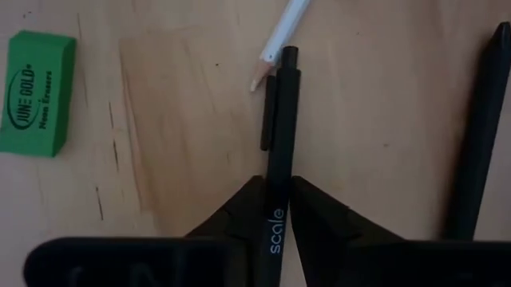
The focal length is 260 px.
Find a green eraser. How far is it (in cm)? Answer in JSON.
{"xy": [36, 91], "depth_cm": 9.6}
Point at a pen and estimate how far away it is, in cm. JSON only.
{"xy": [279, 136], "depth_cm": 9.9}
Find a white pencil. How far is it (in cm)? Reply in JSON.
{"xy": [281, 32], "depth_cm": 10.6}
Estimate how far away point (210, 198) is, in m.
0.108
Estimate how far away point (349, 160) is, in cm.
11.1
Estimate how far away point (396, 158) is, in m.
0.113
